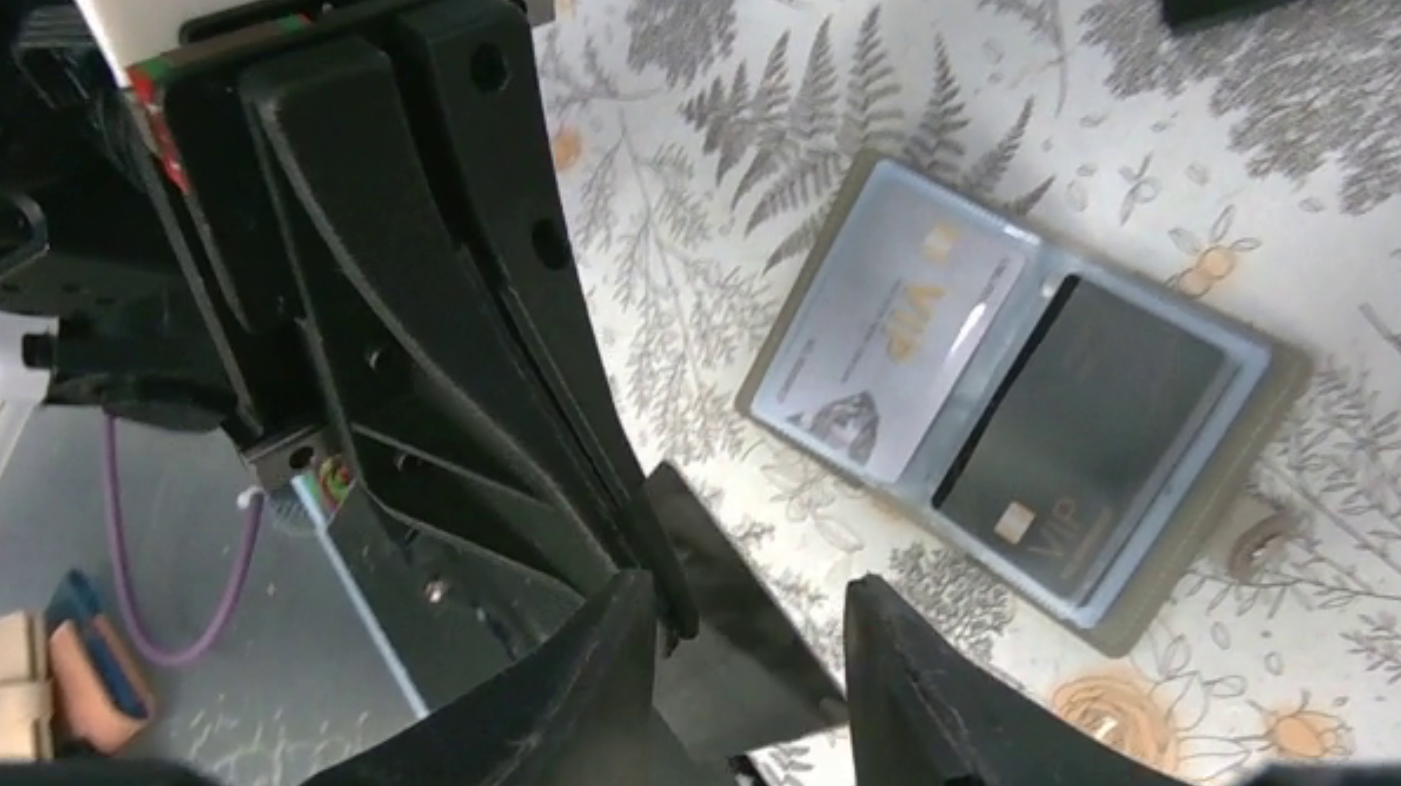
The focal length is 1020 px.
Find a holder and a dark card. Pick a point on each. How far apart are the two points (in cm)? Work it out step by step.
Holder: at (1216, 422), depth ≈ 28.7 cm
Dark card: at (1065, 438), depth ≈ 30.7 cm
Gap in the image plane ≈ 3.7 cm
Depth gap = 30.7 − 28.7 = 2.0 cm
Distance = √(gap in the image plane² + depth gap²) = √(3.7² + 2.0²) = 4.2 cm
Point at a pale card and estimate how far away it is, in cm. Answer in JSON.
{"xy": [900, 328], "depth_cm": 33.3}
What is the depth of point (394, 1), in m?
0.169
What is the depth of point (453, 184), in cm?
18.0
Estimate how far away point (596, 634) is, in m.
0.114
